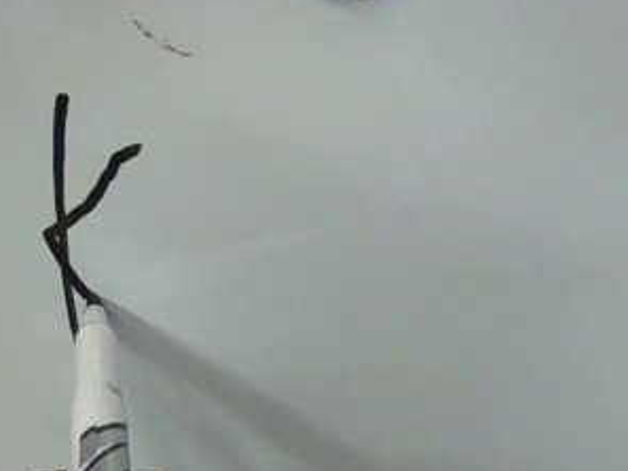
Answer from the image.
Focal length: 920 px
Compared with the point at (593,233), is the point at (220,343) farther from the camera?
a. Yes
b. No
a

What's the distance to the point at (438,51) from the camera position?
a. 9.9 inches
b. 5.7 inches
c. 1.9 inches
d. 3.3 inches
b

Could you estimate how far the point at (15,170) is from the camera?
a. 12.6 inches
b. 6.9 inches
b

